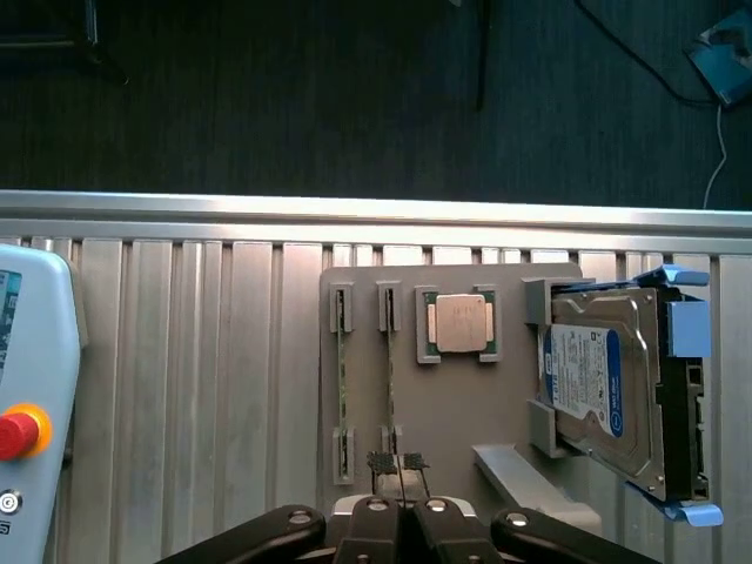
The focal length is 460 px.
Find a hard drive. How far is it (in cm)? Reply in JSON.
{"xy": [619, 388], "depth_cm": 24.5}
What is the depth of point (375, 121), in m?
1.236
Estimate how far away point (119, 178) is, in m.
1.190
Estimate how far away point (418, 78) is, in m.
1.251
